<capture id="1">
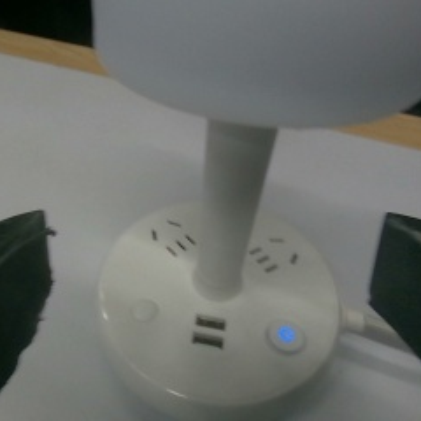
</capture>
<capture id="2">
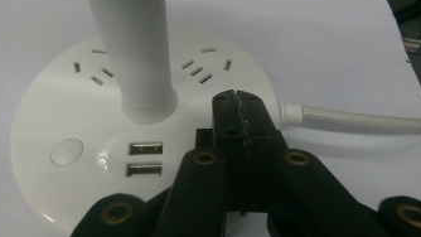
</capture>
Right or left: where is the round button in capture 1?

right

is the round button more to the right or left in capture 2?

left

